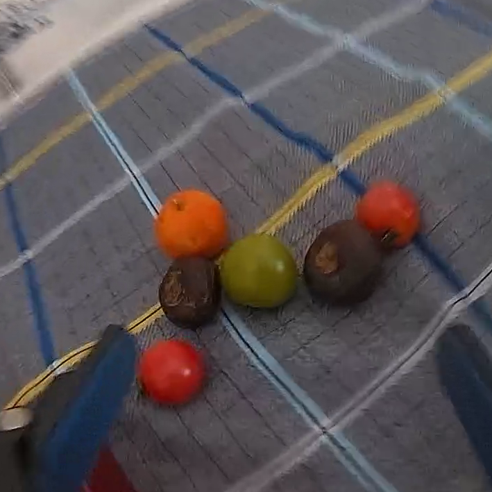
> If the arm was aimed at the dull dark brown fruit located at [191, 292] but stopped at the larger dark brown fruit located at [343, 261], on which side of its target did it miss, left or right?
right
> Which side of the glossy red fruit located at [386, 214], right or left from the camera's view, can a gripper come in from sideways with no risk of bumping the dull dark brown fruit located at [191, 292]?
right
> Between the smooth green fruit located at [258, 270] and the larger dark brown fruit located at [343, 261], which has the larger pixel column number, counting from the image's left edge: the larger dark brown fruit located at [343, 261] or the smooth green fruit located at [258, 270]?
the larger dark brown fruit
> Which has fewer pixel columns between it and the image's left edge: the glossy red fruit located at [386, 214] or the orange located at [191, 223]?
the orange
